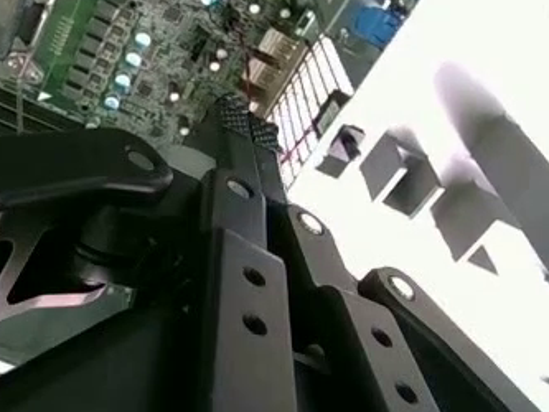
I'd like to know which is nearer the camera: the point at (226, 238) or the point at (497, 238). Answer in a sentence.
The point at (226, 238) is closer to the camera.

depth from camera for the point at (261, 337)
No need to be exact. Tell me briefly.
Close to 83 millimeters.

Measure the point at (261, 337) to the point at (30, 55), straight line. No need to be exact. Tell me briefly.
About 302 millimeters apart.

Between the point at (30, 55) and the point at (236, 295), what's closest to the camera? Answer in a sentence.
That's the point at (236, 295).

